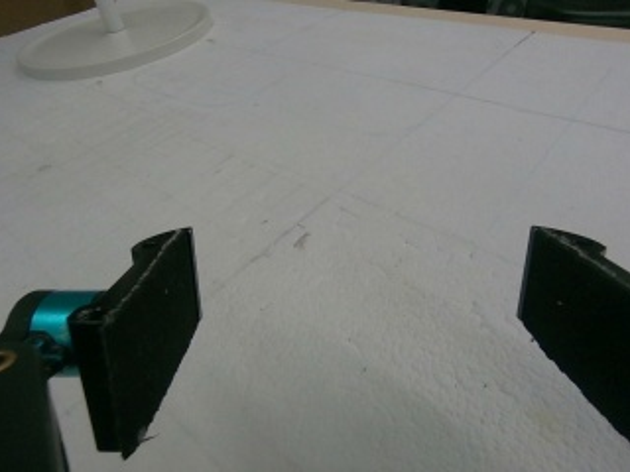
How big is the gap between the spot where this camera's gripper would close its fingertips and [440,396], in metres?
0.059

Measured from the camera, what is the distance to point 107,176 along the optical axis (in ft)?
0.867

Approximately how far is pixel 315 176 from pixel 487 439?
0.152m

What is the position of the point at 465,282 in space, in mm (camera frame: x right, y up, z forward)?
(59, -18, 167)

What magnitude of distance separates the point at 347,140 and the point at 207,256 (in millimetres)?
114

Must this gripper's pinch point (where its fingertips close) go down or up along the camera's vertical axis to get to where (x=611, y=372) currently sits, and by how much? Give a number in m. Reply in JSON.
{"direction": "down", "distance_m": 0.018}

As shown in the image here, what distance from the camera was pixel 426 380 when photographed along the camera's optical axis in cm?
14.0

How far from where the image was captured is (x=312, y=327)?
6.34 inches

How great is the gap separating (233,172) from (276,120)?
6.1cm

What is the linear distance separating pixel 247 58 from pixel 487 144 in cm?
24.4

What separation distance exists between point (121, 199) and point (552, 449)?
9.06 inches

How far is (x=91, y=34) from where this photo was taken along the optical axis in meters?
0.482

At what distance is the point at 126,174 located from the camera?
0.866 feet

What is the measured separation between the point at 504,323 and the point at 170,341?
0.117 metres

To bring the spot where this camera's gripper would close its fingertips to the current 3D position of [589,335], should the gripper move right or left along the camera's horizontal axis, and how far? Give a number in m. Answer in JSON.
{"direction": "right", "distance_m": 0.043}

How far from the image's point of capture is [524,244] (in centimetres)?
17.7

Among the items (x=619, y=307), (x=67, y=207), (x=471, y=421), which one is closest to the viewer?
(x=619, y=307)

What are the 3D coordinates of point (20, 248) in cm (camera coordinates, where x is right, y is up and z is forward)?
(-15.3, -0.7, 22.1)

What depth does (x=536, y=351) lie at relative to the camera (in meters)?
0.142

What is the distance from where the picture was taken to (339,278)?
178mm

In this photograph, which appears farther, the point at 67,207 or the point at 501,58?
the point at 501,58

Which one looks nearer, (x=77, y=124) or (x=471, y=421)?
(x=471, y=421)

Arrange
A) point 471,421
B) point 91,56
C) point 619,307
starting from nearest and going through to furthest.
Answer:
point 619,307 < point 471,421 < point 91,56

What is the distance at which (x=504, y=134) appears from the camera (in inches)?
9.46

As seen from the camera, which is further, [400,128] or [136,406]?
[400,128]

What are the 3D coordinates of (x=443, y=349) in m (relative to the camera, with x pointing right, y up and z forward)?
(0.044, -0.039, 0.147)

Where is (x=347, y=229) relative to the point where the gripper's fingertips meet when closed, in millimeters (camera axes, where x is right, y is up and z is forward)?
(6, 10, 87)
